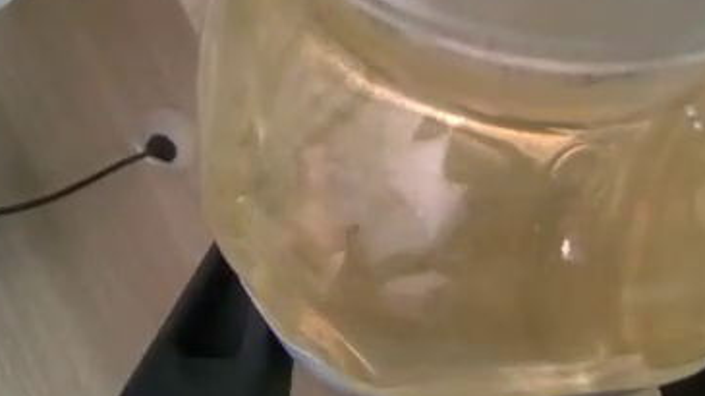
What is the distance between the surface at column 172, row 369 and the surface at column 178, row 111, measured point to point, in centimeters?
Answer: Around 47.3 centimetres
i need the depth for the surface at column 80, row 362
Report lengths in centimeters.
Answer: Around 40.0 centimetres
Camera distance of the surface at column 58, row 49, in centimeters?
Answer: Around 48.5 centimetres
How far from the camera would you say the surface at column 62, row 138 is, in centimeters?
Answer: Around 45.7 centimetres
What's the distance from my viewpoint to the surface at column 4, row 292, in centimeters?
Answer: Around 39.0 centimetres
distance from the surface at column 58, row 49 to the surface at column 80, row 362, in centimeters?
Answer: Around 23.3 centimetres
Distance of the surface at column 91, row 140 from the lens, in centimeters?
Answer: Around 47.1 centimetres
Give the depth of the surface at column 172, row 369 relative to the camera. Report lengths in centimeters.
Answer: Around 8.5 centimetres
